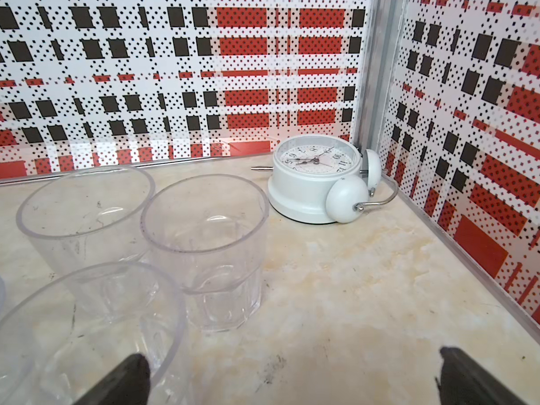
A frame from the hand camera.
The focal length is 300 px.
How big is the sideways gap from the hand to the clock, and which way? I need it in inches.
1 in to the right
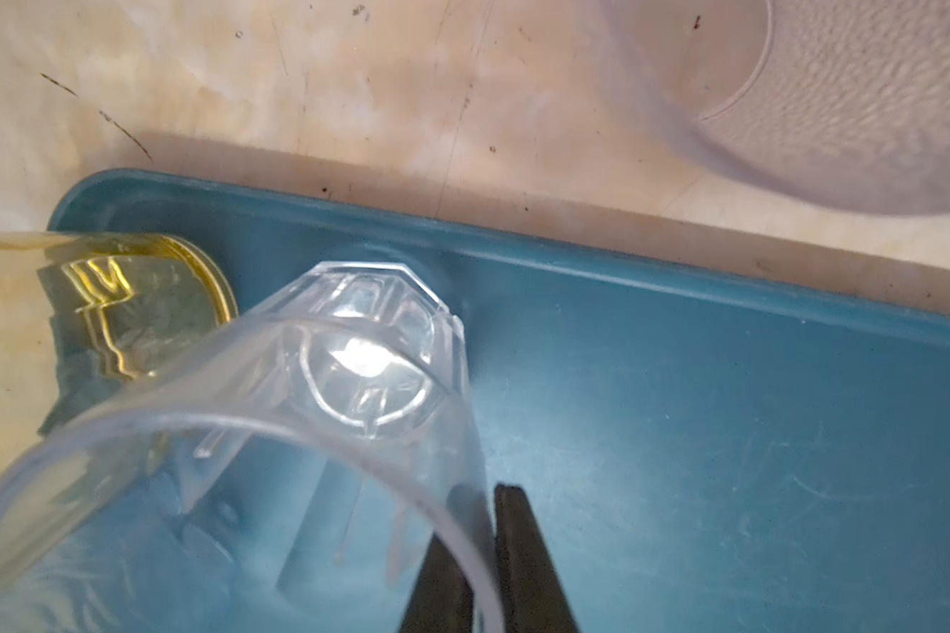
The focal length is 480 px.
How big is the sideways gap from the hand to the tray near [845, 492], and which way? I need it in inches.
5 in to the right
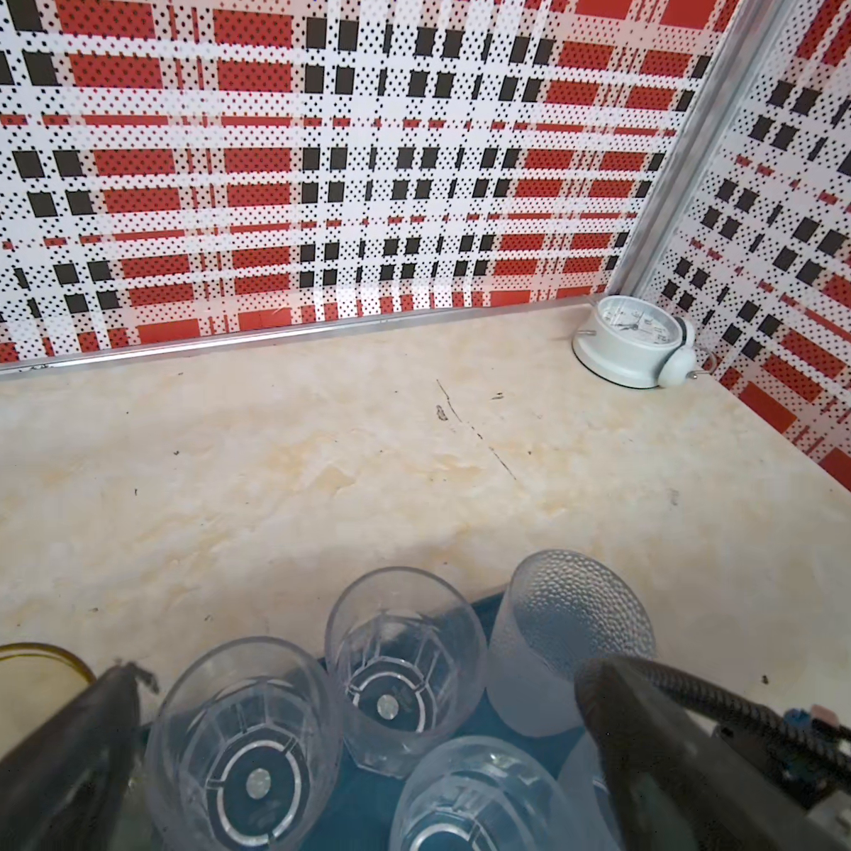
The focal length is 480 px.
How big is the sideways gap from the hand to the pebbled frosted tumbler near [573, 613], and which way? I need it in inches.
5 in to the right
